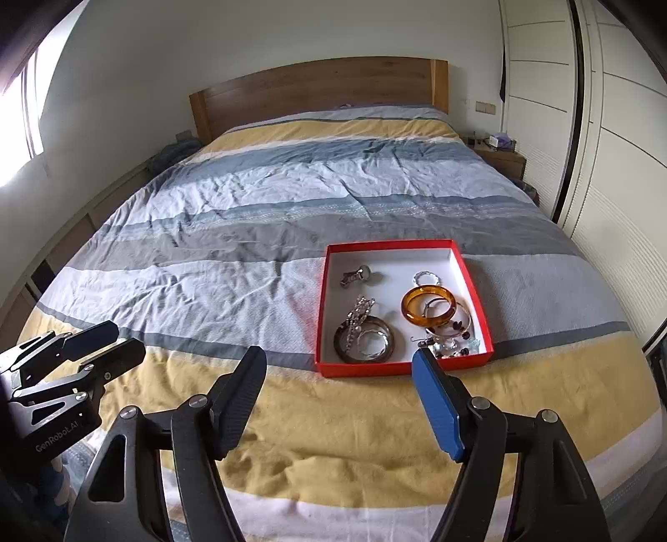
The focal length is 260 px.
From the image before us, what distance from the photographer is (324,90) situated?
53.19 inches

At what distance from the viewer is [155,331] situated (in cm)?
35.2

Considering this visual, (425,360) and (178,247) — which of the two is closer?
(425,360)

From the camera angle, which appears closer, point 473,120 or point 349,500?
point 349,500

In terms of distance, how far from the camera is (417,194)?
0.608m

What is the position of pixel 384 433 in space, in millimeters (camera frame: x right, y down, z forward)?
(45, 149, 224)

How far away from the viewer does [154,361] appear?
308 mm

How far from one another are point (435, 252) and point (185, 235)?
0.590m

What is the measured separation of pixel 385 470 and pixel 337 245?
1.059 feet

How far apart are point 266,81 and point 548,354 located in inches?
77.84

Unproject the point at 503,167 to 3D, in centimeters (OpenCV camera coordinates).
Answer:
(106.8, -75.9, 129.4)

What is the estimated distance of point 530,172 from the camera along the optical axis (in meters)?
1.216

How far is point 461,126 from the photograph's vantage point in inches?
58.45

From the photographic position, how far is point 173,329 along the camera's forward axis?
0.352 meters

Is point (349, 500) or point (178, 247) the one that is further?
point (178, 247)

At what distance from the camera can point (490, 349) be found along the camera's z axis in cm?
25.0

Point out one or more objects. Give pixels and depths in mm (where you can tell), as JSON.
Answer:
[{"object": "amber bangle", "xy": [428, 307]}, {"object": "nightstand", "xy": [498, 156], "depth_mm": 1262}, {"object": "dark bangle", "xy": [363, 339]}, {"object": "watch", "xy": [357, 274], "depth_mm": 393}, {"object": "wooden headboard", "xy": [316, 91], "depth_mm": 1359}, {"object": "striped duvet", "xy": [250, 233], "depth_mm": 537}]

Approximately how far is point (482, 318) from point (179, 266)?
55.7cm
